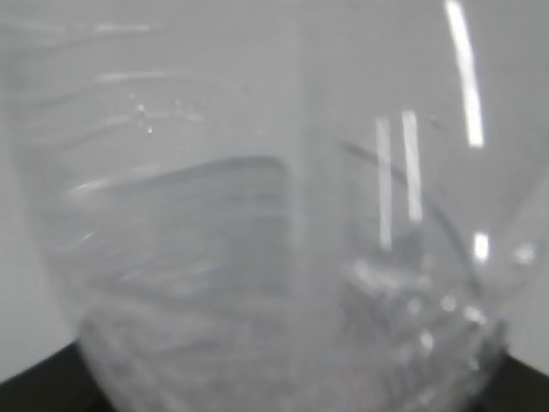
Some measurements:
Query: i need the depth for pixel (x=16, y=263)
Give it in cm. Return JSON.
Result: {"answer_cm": 35.1}
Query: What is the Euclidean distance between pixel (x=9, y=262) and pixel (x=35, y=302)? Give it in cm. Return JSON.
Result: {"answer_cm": 4.1}
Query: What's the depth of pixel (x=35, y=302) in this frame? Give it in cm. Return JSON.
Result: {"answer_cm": 34.2}
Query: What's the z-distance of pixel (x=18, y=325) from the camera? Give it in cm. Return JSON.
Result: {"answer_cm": 33.5}
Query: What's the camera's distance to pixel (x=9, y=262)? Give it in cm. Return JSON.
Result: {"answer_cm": 35.0}
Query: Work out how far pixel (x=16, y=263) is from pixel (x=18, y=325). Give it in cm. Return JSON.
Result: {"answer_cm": 5.0}
